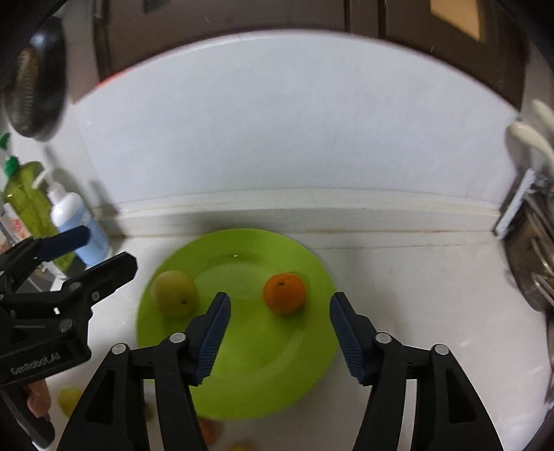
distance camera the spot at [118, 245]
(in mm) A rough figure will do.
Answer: 298mm
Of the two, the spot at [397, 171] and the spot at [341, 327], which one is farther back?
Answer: the spot at [397, 171]
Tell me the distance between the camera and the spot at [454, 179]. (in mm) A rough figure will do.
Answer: 229mm
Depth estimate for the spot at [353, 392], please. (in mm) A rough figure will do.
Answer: 155mm
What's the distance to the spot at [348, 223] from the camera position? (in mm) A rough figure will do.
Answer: 283mm
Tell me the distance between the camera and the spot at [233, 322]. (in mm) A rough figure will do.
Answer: 207mm
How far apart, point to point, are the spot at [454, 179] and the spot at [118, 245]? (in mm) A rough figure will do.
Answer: 556mm
